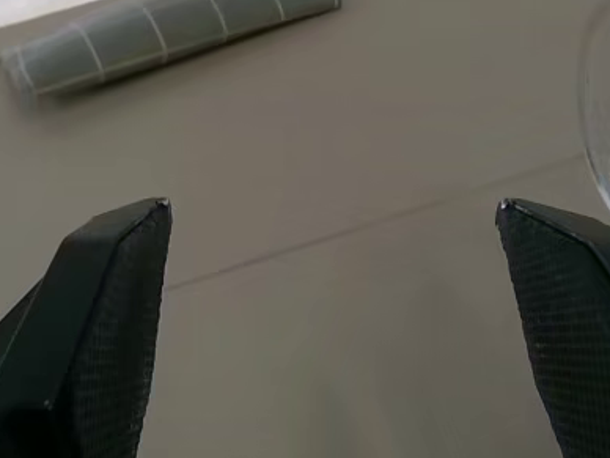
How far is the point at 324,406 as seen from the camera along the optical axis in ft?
0.51

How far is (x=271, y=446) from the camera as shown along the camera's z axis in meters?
0.15

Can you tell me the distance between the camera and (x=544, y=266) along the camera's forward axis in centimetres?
8.8

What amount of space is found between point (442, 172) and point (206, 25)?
197mm

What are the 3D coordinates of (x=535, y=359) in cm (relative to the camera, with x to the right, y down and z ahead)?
(3.3, 1.9, 9.3)

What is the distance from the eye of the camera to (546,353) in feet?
0.29

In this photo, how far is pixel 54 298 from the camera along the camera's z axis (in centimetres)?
6.8

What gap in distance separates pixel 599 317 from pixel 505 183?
0.15m

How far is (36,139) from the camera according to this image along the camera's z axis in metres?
0.33

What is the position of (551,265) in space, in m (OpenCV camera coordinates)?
(0.033, 0.005, 0.087)

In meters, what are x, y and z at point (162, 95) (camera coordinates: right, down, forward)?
(-0.082, -0.077, 0.346)

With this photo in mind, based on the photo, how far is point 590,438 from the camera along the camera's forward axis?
0.253ft

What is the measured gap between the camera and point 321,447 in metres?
0.15

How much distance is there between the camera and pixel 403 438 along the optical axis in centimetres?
14.2
